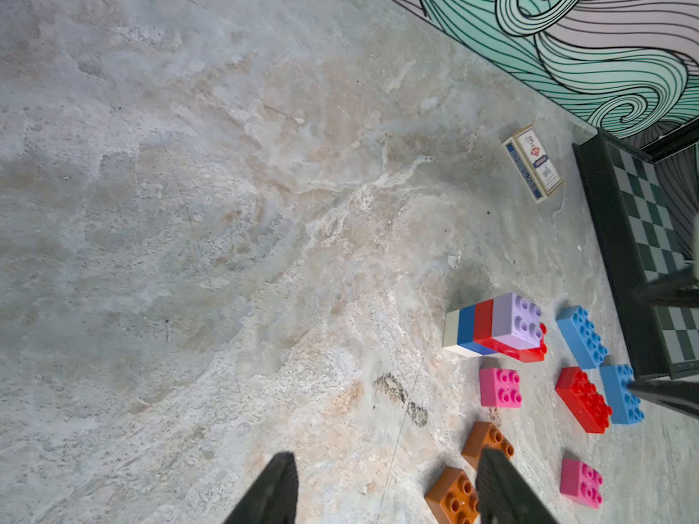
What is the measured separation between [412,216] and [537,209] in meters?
0.211

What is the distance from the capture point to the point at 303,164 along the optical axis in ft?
0.978

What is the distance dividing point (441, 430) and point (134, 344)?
22.8 centimetres

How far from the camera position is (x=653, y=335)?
1.380ft

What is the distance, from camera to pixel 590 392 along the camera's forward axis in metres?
0.339

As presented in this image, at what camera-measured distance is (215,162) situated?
0.267 metres

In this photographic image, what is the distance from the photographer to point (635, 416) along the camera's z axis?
36.4 cm

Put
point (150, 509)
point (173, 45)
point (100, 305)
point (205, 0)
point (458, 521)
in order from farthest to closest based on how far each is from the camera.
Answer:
point (205, 0), point (173, 45), point (458, 521), point (100, 305), point (150, 509)

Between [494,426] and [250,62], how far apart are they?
0.375m

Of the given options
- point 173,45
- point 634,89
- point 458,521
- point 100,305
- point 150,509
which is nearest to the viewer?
point 150,509

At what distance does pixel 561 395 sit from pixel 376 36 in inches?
17.11

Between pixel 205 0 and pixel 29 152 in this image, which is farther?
pixel 205 0

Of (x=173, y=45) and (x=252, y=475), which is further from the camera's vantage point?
(x=173, y=45)

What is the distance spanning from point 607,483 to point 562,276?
0.739 ft

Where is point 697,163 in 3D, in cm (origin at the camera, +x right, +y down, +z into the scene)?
(72.2, -19.1, 62.7)

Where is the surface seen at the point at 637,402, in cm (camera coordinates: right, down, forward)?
(35.7, 16.3, 37.4)

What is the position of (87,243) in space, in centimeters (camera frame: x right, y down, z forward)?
(-15.3, -1.0, 21.8)

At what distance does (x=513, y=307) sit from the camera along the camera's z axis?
0.809ft

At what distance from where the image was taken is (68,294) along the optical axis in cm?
20.7

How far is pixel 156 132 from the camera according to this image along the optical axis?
256mm

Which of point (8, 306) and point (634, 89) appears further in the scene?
point (634, 89)

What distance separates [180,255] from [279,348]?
87 mm

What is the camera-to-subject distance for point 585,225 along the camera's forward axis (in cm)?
47.4
